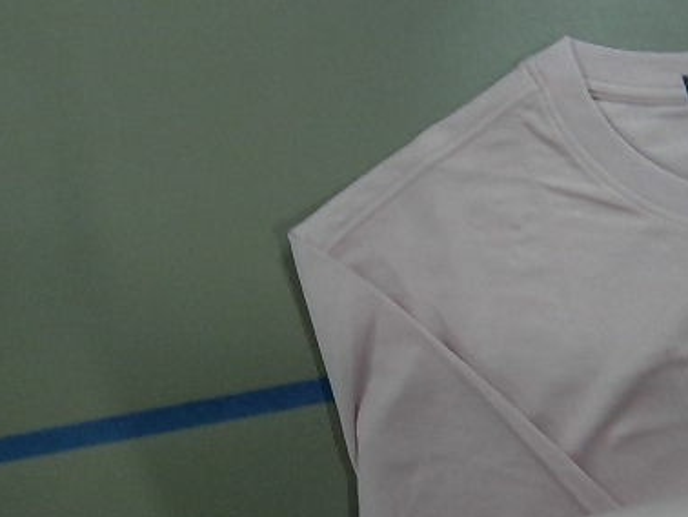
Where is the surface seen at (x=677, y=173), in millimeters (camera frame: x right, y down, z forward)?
(145, -37, 366)

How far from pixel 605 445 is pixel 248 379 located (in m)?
0.146

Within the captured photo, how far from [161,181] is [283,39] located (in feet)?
0.277

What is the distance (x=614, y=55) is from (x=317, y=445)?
0.215m

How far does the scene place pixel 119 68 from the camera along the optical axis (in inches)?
14.74

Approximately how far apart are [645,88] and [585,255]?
8.3cm

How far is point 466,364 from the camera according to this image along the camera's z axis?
347mm

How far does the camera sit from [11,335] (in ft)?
1.151

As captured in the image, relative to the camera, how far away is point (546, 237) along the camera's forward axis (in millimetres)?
360

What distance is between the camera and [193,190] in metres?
0.363

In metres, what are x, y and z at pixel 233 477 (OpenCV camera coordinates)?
(-0.044, 0.087, 0.341)

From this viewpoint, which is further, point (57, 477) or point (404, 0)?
point (404, 0)

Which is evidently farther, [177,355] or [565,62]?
[565,62]

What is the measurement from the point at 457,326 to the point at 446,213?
4.9 centimetres

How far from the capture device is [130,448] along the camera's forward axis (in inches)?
13.49

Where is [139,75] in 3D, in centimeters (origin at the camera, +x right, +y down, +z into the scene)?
(-9.1, -8.1, 37.4)

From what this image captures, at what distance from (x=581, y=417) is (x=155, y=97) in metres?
0.226

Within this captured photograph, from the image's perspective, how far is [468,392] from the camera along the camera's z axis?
34.5cm

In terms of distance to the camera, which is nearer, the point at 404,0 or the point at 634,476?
the point at 634,476

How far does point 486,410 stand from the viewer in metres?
0.344

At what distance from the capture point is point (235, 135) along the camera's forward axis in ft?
1.210
